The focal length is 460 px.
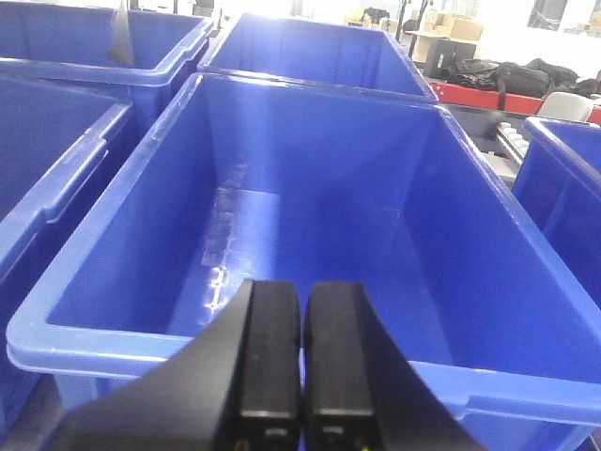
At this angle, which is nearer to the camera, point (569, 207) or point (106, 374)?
point (106, 374)

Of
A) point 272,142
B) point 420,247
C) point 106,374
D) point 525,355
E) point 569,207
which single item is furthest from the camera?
point 272,142

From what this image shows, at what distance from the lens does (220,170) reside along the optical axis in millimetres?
666

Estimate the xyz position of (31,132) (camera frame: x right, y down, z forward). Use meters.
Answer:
(-0.293, -0.083, 0.529)

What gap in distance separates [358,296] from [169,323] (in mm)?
390

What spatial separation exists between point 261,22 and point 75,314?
844 millimetres

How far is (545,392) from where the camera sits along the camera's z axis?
0.814 ft

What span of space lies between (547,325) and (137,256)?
1.051ft

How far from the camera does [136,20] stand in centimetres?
80.1

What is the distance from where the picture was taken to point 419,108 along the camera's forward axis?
0.620 metres

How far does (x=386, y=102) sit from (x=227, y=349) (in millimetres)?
580

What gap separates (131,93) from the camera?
527 millimetres

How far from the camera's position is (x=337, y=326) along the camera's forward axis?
0.306 feet

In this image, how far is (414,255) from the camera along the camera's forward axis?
60.4 cm

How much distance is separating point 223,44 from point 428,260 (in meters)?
0.476

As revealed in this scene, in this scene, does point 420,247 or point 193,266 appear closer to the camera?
point 193,266

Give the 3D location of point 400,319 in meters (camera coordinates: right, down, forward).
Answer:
(0.120, 0.125, 0.505)

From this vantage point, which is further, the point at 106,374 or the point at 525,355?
the point at 525,355

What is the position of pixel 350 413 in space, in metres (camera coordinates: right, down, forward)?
(0.009, 0.032, 0.071)

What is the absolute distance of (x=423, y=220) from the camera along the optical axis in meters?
0.605

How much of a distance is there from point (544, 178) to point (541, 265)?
0.275 m

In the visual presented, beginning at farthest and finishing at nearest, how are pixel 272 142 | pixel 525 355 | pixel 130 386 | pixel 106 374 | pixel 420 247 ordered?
1. pixel 272 142
2. pixel 420 247
3. pixel 525 355
4. pixel 106 374
5. pixel 130 386

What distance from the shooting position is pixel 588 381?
288 mm
